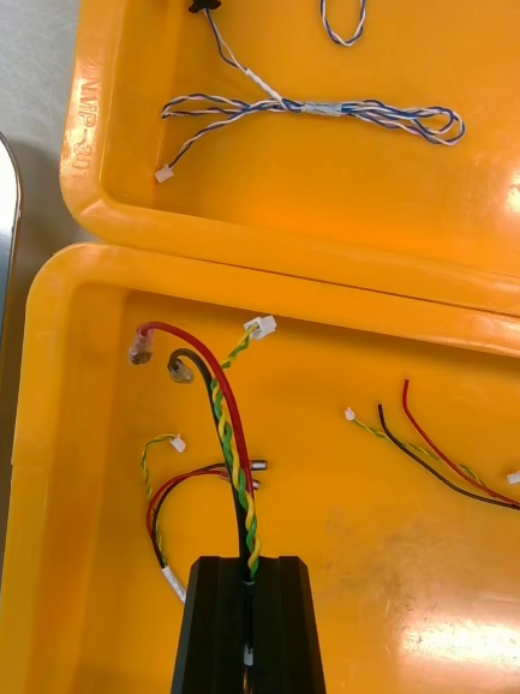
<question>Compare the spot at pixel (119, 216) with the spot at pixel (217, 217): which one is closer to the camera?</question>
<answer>the spot at pixel (119, 216)</answer>
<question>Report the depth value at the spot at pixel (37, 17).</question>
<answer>22.2 cm</answer>
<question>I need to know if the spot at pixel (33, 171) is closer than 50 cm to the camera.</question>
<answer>yes</answer>
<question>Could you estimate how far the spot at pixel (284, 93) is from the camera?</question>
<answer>22.4 cm</answer>
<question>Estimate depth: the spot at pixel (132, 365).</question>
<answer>24.7 cm</answer>
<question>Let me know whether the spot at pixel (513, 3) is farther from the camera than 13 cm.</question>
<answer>yes</answer>
